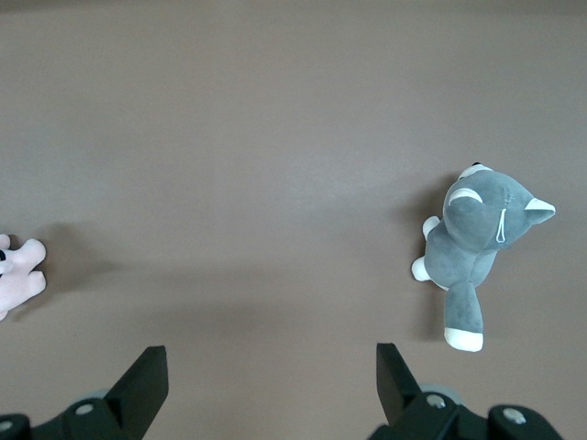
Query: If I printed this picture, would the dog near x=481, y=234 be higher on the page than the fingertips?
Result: Yes.
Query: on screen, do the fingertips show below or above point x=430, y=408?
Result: The fingertips appear above point x=430, y=408 in the camera image.
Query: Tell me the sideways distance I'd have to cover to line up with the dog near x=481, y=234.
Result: Maybe 267 millimeters right.
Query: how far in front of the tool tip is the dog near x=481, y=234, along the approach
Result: 316 millimeters in the pointing direction.
